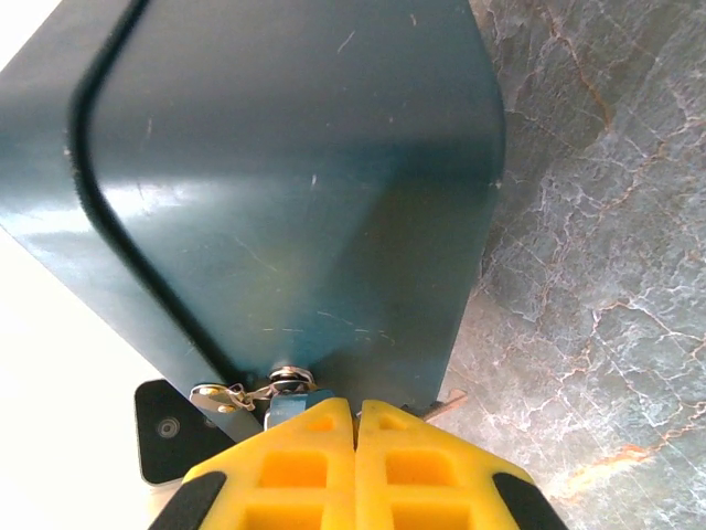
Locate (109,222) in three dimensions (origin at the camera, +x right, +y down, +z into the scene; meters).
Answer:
(-0.036, -0.006, 0.062)

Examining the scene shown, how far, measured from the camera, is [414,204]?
62 mm

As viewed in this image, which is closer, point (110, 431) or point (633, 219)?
point (633, 219)

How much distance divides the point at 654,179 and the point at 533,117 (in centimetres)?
4.5

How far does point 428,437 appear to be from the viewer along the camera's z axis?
0.244ft

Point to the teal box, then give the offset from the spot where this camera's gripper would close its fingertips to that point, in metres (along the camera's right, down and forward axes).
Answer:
(288,166), offset (-0.009, -0.048, -0.036)

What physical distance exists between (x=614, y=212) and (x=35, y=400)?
0.79 meters

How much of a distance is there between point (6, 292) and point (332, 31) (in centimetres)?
83.1

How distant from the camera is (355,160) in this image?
0.06 meters

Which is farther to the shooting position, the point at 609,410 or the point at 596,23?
the point at 609,410

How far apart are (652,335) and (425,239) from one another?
0.334 ft

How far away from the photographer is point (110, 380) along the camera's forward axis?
2.212 feet

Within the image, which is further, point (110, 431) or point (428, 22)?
point (110, 431)

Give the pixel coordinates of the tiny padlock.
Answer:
[289, 407]

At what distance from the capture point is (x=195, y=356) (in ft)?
0.33

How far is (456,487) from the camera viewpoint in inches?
2.41

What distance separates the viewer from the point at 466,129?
0.06 meters

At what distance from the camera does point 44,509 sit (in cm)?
60.5

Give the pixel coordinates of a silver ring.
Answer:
[289,379]

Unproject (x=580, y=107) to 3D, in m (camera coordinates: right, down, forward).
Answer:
(0.067, -0.046, 0.129)
